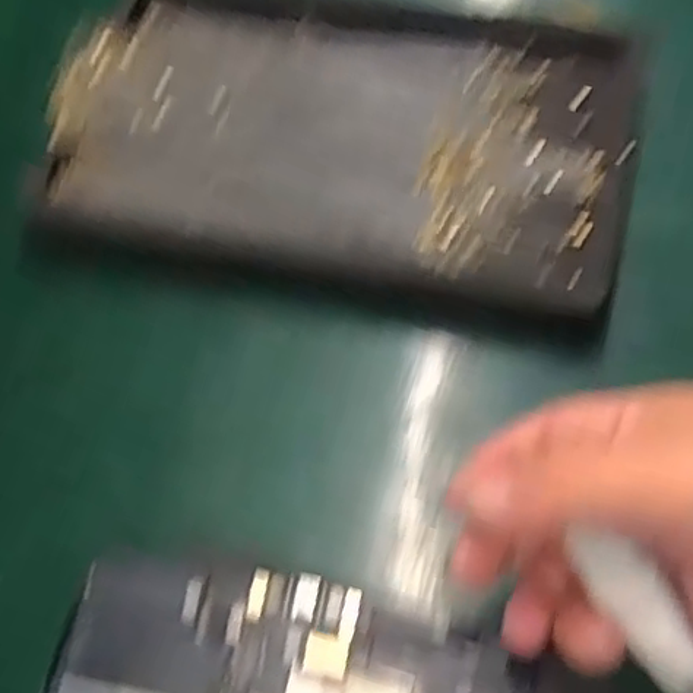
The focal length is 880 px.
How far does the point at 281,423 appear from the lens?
49.6cm

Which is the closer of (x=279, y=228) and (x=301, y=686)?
(x=301, y=686)

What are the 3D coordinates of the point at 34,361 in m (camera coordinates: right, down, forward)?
(-0.165, 0.009, 0.485)

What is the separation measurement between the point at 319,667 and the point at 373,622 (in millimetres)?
22

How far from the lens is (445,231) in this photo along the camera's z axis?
0.366 meters

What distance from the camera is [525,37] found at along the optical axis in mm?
420

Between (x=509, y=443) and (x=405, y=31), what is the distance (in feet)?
0.855

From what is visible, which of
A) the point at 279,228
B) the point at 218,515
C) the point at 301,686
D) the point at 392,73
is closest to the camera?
the point at 301,686

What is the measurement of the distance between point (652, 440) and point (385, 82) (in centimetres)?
25.0

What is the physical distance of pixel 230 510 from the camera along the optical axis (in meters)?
0.501

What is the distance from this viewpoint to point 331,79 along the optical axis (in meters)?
0.409

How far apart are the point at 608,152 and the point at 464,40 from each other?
0.091 m

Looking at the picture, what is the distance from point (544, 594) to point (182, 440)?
0.971 ft

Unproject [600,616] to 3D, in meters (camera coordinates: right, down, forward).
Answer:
(0.067, 0.071, 0.223)

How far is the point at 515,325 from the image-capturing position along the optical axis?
1.163ft

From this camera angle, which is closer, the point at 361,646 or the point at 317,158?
the point at 361,646

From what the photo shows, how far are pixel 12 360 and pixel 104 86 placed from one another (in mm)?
159

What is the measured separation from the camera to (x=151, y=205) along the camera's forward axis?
390 millimetres

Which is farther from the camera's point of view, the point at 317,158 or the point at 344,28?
the point at 344,28

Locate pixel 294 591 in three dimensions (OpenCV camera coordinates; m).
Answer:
(-0.017, 0.079, 0.280)

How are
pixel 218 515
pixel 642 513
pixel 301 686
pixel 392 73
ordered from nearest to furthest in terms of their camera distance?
pixel 642 513 → pixel 301 686 → pixel 392 73 → pixel 218 515

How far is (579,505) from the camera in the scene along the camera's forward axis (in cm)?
20.7

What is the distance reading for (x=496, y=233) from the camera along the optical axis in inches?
14.57
